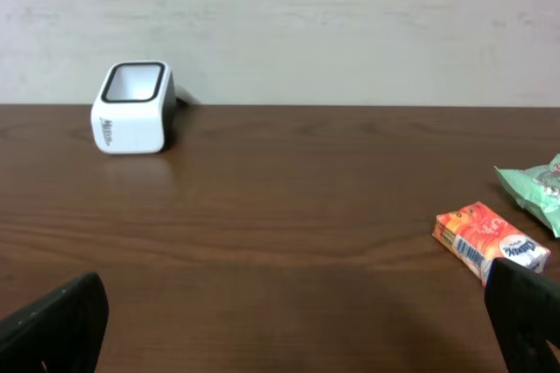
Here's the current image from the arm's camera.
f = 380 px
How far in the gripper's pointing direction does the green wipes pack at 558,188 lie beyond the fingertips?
~9.6 in
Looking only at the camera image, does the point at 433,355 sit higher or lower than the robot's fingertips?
lower
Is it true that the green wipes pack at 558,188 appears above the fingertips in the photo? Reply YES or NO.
YES
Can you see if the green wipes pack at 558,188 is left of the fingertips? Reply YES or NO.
NO
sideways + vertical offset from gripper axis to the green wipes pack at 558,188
10.1 in right, then 3.9 in down
